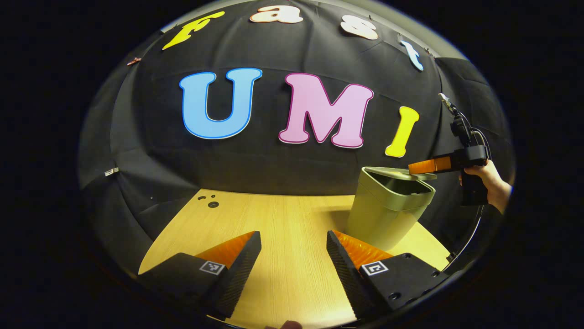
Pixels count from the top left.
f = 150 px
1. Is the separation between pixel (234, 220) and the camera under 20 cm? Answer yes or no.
no
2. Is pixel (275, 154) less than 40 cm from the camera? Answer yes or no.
no
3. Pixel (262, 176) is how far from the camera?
Roughly 60.7 cm.
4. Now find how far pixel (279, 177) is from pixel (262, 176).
Estimated: 7.4 cm.
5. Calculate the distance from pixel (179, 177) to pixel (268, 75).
Straight line: 66.3 cm.
